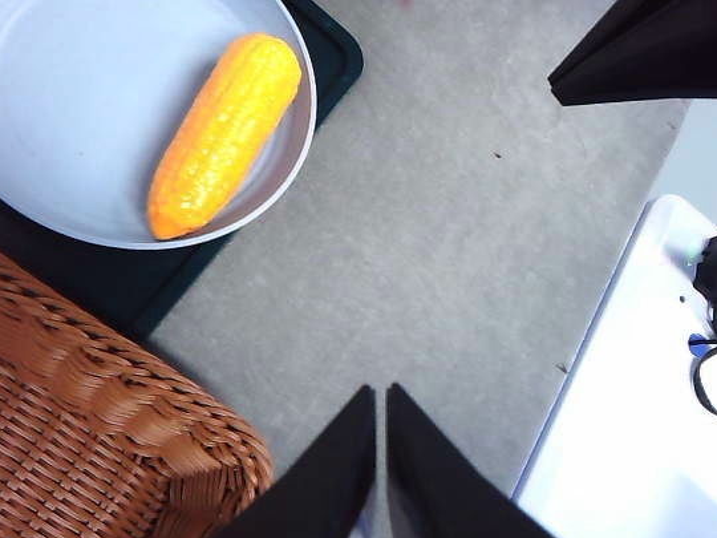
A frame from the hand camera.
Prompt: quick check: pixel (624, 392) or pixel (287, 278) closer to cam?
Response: Pixel (287, 278)

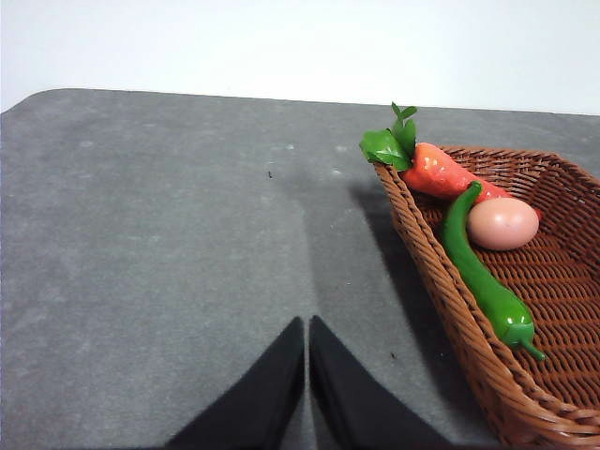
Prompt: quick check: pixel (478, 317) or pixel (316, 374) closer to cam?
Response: Pixel (316, 374)

